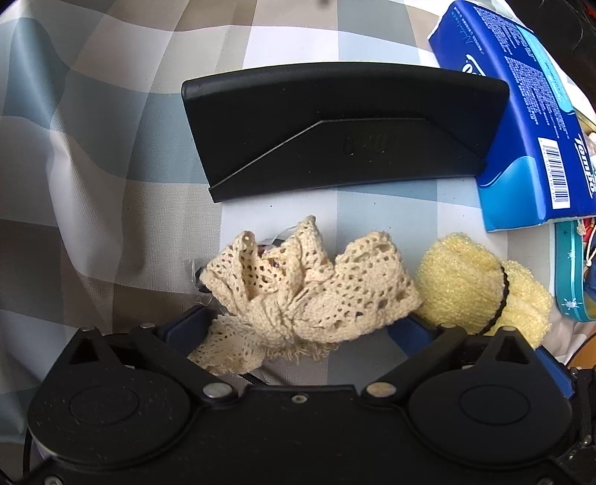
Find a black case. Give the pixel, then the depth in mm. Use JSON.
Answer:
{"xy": [342, 130], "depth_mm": 114}

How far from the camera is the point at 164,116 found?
144 millimetres

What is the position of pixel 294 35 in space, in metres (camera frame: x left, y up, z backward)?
(0.004, 0.144, -0.155)

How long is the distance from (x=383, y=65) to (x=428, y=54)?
0.112 m

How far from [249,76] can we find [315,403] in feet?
0.365

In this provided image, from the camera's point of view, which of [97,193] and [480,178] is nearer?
[97,193]

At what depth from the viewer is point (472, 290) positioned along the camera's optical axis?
105 mm

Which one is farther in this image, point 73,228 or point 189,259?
point 189,259

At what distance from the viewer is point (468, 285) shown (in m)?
0.106

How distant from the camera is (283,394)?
6.1cm

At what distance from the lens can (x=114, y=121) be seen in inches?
5.17

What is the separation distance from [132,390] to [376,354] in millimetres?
127

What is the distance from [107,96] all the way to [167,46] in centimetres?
5.9

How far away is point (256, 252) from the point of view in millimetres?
114

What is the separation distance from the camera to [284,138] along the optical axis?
0.115 m

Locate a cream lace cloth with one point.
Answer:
[308, 291]

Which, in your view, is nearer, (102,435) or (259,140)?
(102,435)

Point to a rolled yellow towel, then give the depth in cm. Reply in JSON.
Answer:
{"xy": [480, 295], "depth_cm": 10.4}

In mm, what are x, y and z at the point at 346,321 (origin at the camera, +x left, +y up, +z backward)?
(-17, -29, -97)

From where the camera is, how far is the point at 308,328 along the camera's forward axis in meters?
0.101
